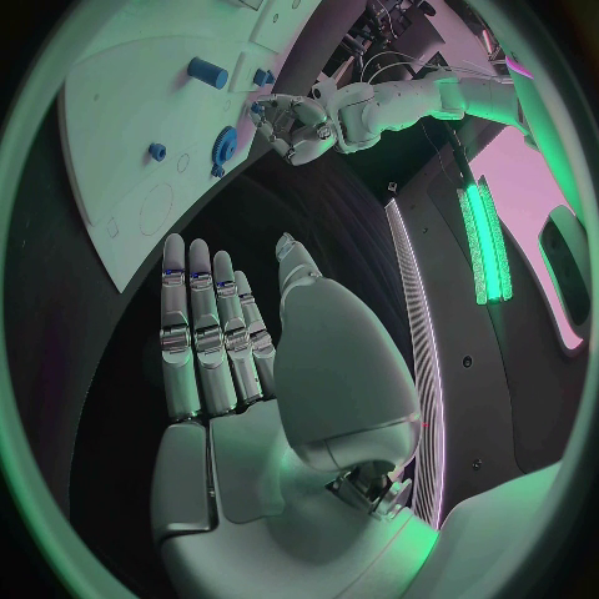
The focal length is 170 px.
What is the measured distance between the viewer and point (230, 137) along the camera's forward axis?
278 millimetres

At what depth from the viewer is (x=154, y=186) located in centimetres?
16.9

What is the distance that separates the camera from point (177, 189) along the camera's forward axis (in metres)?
0.228

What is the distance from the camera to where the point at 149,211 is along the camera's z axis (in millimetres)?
183

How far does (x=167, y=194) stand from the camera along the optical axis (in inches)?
8.22

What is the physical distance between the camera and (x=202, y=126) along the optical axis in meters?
0.193

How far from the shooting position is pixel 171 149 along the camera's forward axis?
16.1cm
